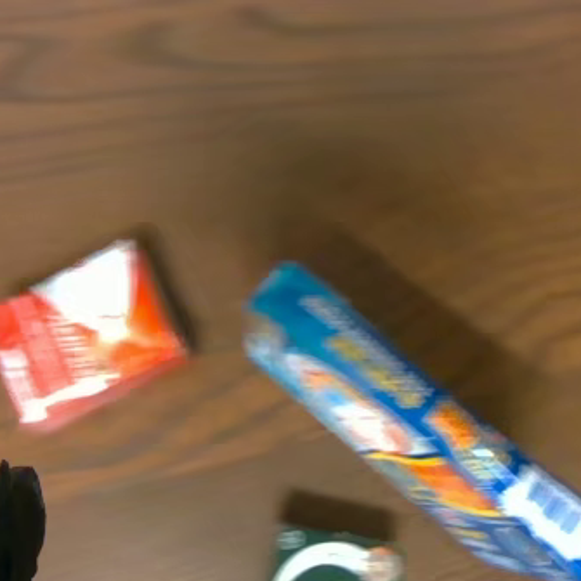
As the camera sees it, on which side, right or left, is the blue packet near (503, 505) free to be touched without a sideways swipe also catching the red packet near (84, 335)? Answer in JSON.

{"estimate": "right"}

Which way, right or left in the camera's view, would the blue packet near (503, 505) move if kicked on the side turned away from the red packet near (84, 335)? Answer in JSON.

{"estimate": "left"}

If the photo is trimmed a little at a time from the top, which of the blue packet near (503, 505) or the red packet near (84, 335) gets cut off first? Answer in JSON.

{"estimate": "the red packet"}

